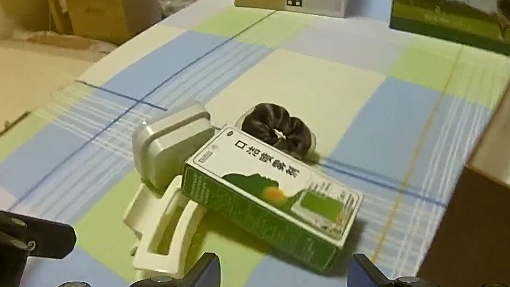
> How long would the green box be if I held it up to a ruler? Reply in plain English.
My estimate is 0.112m.
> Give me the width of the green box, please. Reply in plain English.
It's about 0.060m across.
